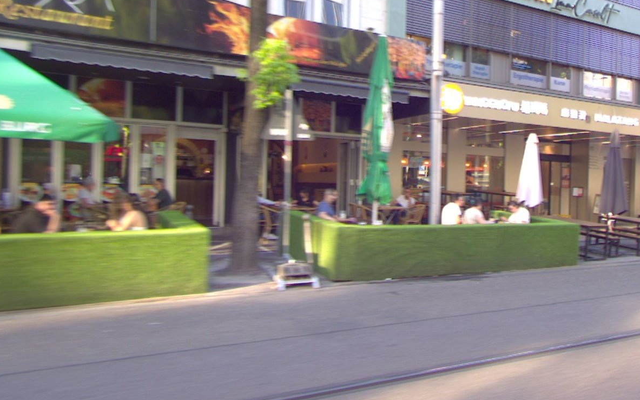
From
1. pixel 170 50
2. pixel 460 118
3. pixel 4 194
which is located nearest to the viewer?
pixel 170 50

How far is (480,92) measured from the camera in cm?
1284

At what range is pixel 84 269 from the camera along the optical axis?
6.94 meters

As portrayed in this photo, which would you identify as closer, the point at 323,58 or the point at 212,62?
the point at 212,62

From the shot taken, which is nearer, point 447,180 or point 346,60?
point 346,60

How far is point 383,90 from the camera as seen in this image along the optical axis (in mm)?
10086

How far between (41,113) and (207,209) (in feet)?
33.6

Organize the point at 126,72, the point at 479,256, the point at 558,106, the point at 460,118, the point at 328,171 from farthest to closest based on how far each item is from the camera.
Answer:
the point at 328,171, the point at 460,118, the point at 558,106, the point at 126,72, the point at 479,256

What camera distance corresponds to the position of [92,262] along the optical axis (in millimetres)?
7008

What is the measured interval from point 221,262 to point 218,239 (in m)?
2.07

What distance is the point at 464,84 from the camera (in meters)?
12.6

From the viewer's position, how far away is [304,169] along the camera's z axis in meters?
18.8

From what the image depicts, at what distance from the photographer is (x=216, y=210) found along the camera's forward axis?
13.5m

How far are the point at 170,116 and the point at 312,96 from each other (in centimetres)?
341

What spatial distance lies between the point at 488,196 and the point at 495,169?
90 centimetres

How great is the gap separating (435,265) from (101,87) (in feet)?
26.4

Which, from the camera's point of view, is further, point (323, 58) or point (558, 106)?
point (558, 106)

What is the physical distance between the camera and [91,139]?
6.55 meters

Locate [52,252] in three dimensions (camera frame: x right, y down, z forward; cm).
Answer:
(-312, 59, 679)

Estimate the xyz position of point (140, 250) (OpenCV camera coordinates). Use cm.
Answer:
(-225, 61, 716)

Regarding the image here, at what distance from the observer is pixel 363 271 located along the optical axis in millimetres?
8484

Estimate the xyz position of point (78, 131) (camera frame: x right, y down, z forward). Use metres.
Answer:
(-2.76, -0.77, 6.56)

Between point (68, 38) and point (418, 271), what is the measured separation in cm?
695
